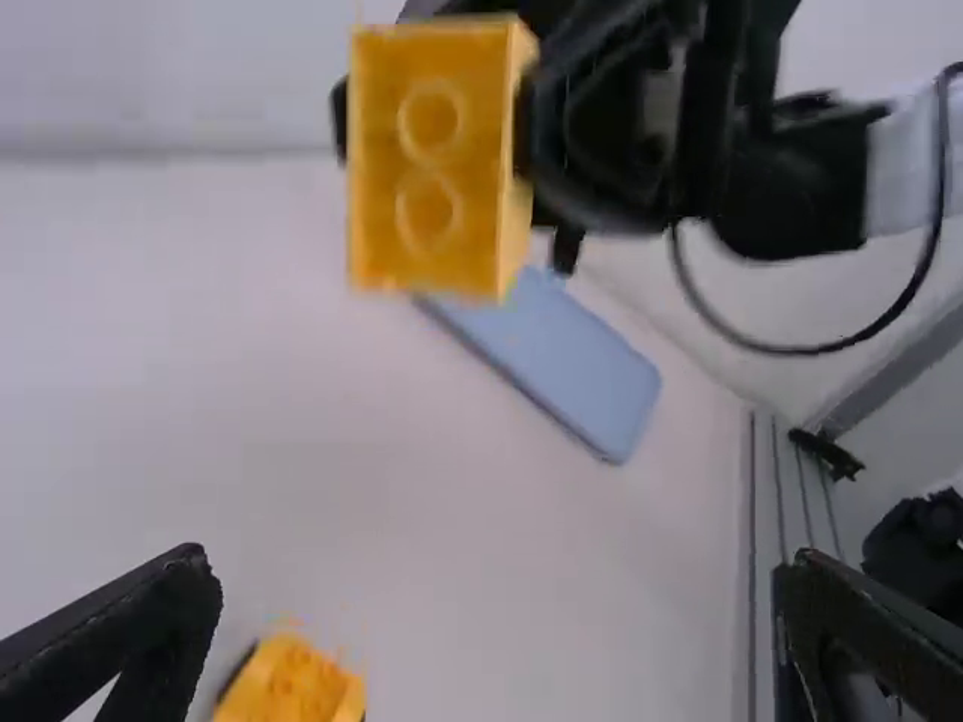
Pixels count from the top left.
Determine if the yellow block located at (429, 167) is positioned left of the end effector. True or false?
True.
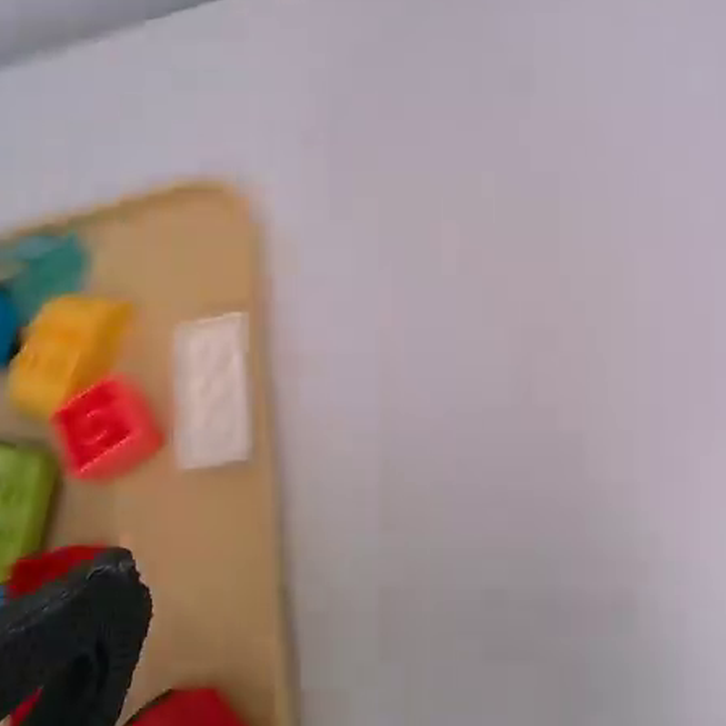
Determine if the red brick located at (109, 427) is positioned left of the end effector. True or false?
True.
